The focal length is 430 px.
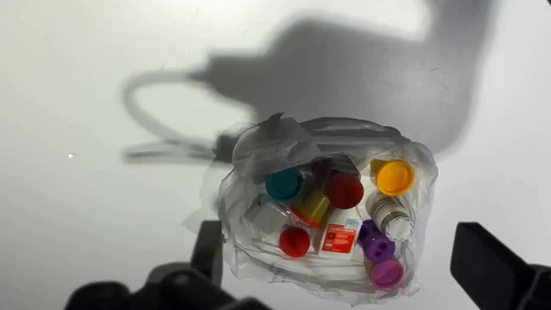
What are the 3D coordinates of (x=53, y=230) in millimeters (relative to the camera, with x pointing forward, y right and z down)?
(628, -333, 114)

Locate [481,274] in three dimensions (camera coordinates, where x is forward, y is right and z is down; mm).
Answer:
(141, 67, 39)

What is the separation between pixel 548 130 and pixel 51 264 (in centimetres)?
76.8

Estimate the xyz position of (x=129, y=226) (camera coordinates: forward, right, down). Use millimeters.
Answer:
(637, -220, 108)

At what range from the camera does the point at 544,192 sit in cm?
68.0

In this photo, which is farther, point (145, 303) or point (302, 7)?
point (302, 7)

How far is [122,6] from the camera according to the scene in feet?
1.728

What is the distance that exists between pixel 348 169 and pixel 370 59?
0.480ft

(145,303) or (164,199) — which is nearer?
(145,303)

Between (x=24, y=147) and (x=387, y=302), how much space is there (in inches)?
24.24

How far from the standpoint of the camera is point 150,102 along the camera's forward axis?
57.2cm

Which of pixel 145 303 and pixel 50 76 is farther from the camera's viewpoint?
pixel 50 76

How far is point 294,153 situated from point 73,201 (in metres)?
0.332

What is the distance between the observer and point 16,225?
0.619m

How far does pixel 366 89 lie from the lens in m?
0.591

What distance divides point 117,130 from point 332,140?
0.290m

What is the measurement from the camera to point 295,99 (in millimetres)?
588

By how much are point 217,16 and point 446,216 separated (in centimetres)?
45.2

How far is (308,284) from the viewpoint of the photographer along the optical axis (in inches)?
26.35

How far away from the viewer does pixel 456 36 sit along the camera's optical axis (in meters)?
0.576

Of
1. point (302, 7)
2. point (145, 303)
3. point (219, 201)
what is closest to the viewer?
point (145, 303)

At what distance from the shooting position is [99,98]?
564 millimetres

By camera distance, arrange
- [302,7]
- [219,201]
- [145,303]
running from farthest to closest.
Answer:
[219,201], [302,7], [145,303]
